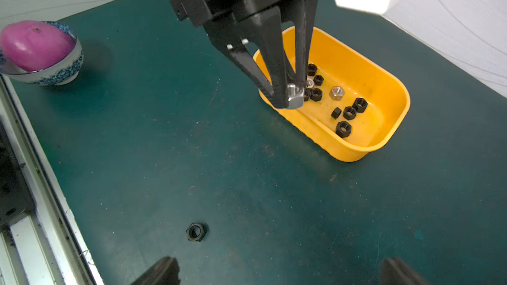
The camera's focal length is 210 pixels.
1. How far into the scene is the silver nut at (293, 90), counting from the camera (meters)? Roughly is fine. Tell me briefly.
Estimated at 0.20 meters.
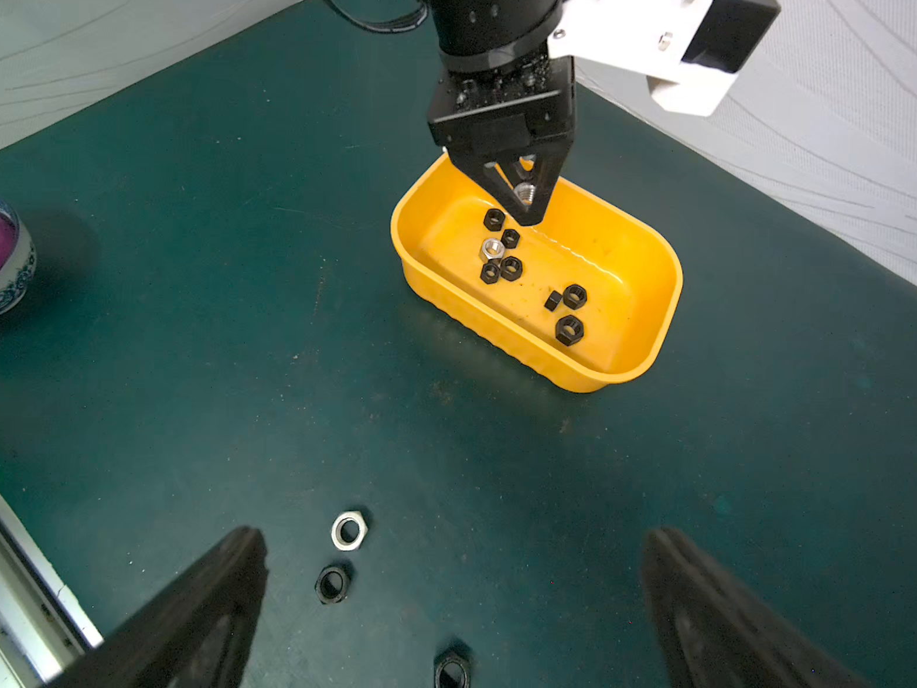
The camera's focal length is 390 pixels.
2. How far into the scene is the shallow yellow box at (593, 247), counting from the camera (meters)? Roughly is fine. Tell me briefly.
Estimated at 0.41 meters.
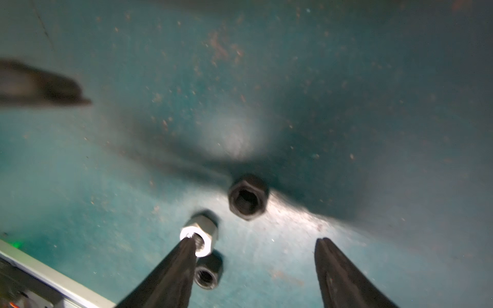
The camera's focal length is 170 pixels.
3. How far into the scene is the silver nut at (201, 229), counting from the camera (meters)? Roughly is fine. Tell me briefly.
Estimated at 0.12 meters.
